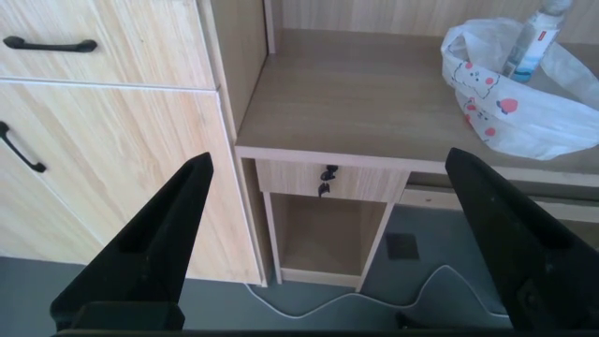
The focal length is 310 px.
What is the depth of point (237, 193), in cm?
59.1
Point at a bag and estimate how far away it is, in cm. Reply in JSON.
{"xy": [533, 124], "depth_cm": 46.8}
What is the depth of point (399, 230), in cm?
109.1
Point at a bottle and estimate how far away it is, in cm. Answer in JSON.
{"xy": [544, 24], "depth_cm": 49.3}
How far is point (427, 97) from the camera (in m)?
0.591
